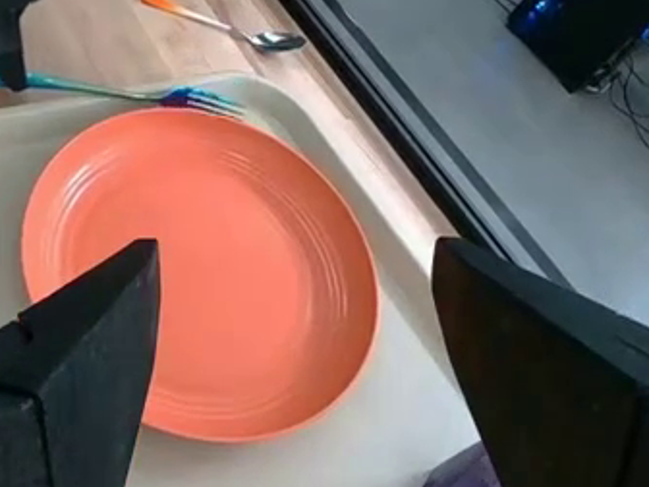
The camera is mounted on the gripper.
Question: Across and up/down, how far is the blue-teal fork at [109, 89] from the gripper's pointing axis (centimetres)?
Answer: Left 12.3 cm / down 7.7 cm

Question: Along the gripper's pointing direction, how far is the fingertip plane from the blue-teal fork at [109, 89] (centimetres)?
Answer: 41.4 cm

